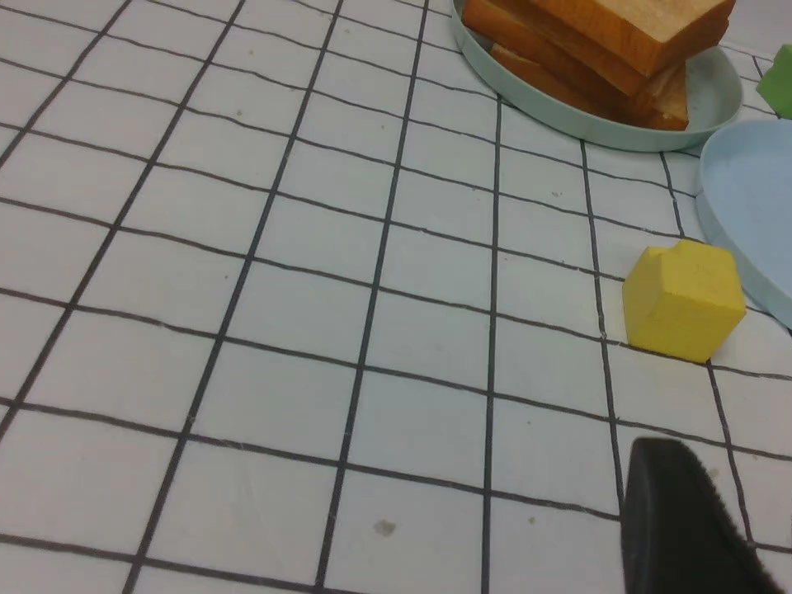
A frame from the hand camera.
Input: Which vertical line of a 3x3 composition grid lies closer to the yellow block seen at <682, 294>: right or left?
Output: Right.
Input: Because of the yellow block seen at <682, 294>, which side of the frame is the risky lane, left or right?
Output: Right.
